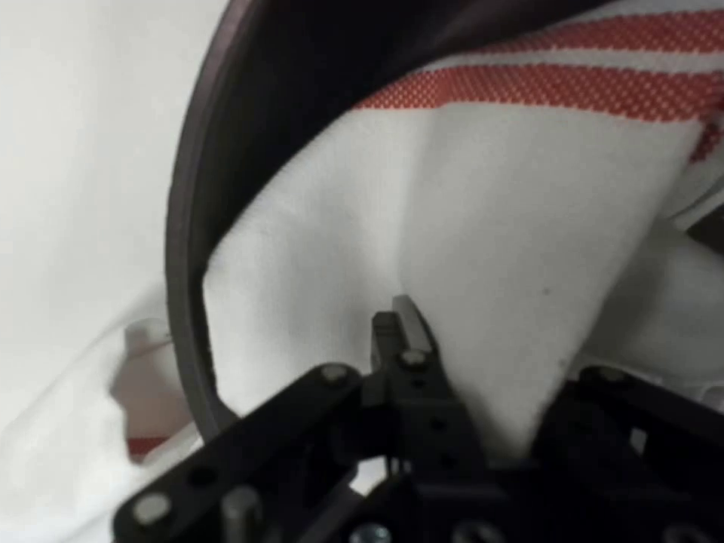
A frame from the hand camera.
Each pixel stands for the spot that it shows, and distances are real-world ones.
range the spot at pixel (44, 122) to the spot at pixel (9, 268): 7.1cm
measured depth of the spot at pixel (44, 122): 20.0cm
the spot at pixel (575, 42) observed depth: 13.8cm
Euclidean the spot at pixel (575, 42)–the spot at pixel (345, 157): 6.5cm
farther one between the spot at pixel (391, 250) and the spot at pixel (9, 268): the spot at pixel (9, 268)
